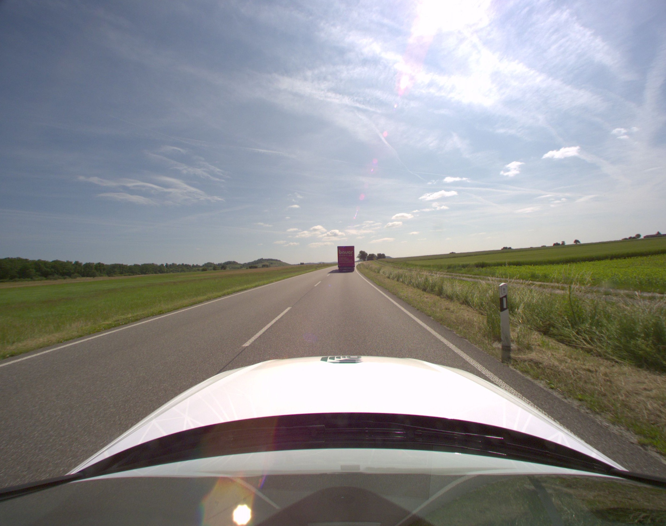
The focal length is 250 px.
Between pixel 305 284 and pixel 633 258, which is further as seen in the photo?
pixel 633 258

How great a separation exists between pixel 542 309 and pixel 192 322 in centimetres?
867

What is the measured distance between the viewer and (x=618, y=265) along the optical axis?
20.0m

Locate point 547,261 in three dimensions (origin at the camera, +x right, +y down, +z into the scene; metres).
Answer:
(22.85, 0.03, 27.18)

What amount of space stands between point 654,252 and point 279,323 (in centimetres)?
4253

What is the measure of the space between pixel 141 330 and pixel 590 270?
2548cm

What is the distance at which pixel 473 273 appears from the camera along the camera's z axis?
21542mm

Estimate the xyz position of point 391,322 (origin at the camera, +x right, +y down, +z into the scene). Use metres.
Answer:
(1.36, 1.50, 6.23)

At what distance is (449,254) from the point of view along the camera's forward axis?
7449cm

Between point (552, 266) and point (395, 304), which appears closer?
point (395, 304)

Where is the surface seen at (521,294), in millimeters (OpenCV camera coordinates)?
(5331, 939, 7216)

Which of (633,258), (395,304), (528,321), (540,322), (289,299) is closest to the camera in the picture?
(540,322)

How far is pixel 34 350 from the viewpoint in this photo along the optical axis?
475cm

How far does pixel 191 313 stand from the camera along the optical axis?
26.5 ft

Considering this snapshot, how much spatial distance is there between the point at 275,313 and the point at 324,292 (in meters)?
5.19

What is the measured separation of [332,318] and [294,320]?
3.39ft

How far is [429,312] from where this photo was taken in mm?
7280

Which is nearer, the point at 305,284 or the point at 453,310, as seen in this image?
the point at 453,310

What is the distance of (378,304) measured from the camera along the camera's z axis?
29.3ft

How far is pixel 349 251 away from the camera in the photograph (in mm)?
36966

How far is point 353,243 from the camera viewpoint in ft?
121

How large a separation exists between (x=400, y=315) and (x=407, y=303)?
7.23 ft

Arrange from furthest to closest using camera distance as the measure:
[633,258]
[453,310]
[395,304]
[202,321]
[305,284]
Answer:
[633,258], [305,284], [395,304], [453,310], [202,321]
